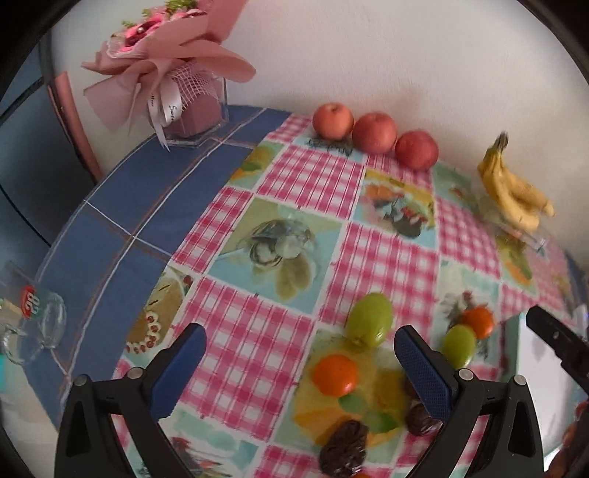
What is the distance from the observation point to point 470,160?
1.093 feet

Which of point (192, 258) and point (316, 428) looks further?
point (192, 258)

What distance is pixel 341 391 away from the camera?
154mm

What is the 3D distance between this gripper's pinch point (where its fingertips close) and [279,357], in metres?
0.079

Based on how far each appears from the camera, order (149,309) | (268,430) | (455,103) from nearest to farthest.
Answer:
1. (268,430)
2. (149,309)
3. (455,103)

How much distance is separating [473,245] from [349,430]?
0.290 meters

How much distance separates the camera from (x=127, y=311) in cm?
19.3

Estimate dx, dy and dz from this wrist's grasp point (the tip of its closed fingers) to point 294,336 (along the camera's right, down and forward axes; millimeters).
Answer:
(-3, 36, 66)

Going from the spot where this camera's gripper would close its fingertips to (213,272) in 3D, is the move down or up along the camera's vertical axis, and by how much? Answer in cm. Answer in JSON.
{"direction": "up", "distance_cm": 2.1}

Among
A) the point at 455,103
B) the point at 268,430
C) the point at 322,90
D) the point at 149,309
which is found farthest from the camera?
the point at 322,90

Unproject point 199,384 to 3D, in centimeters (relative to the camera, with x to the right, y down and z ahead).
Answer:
(-8.9, 11.3, 16.7)

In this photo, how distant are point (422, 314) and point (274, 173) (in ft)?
0.851

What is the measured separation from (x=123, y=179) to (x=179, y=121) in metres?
0.145

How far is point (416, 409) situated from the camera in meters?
0.145

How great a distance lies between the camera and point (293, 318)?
0.673ft

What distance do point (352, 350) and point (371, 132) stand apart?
0.316m

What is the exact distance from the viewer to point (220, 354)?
18.3 cm

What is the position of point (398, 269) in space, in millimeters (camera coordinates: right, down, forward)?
(112, 12, 236)

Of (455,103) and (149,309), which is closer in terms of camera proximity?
(149,309)

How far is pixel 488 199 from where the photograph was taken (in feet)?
0.813

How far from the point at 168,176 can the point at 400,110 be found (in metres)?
0.429

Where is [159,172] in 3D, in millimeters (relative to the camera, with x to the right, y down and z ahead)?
(-229, -143, 304)

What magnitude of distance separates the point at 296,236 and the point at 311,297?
0.071 m

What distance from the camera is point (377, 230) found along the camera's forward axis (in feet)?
0.847

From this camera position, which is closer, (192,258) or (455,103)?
(192,258)

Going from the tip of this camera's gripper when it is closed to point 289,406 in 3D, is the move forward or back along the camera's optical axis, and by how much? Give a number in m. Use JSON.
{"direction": "forward", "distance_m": 0.034}

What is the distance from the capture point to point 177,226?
0.250 meters
